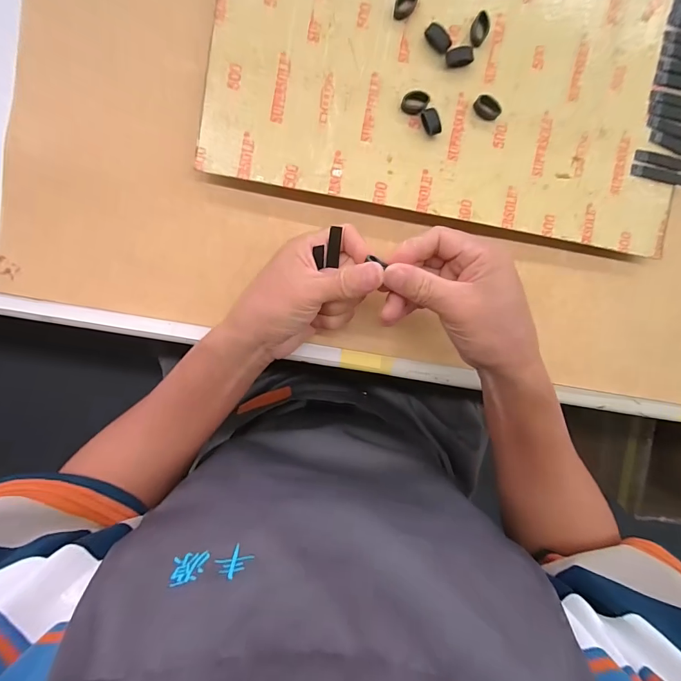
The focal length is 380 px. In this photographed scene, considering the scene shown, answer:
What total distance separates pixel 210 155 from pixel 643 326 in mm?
405

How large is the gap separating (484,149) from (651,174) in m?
0.149

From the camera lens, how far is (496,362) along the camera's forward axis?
24.7 centimetres

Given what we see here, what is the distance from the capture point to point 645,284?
33.2 cm

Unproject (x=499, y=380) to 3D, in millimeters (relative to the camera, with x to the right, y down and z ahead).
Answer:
(114, 28, 268)

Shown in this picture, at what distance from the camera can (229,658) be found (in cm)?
15.7

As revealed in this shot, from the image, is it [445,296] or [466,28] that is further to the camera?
[466,28]

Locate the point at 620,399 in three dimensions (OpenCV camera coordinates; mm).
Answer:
(267, 55, 356)

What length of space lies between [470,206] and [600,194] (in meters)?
0.114

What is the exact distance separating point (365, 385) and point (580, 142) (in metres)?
0.343

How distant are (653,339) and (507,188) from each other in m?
0.202

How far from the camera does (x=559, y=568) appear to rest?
0.931 ft

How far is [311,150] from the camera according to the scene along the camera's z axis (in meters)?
0.298

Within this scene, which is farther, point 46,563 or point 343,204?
point 343,204

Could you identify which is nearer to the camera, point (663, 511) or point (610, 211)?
point (610, 211)

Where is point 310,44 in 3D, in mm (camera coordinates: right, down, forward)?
(-23, -230, 288)

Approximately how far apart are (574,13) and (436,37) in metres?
0.118

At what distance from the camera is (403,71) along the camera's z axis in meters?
0.291

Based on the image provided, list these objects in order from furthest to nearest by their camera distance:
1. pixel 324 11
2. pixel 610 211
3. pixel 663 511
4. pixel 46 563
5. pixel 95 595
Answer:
pixel 663 511 > pixel 610 211 > pixel 324 11 > pixel 46 563 > pixel 95 595

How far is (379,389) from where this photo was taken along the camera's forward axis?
1.653 feet

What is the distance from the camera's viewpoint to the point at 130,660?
0.159 meters

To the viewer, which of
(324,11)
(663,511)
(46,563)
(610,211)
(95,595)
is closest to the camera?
(95,595)

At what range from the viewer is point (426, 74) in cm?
29.1
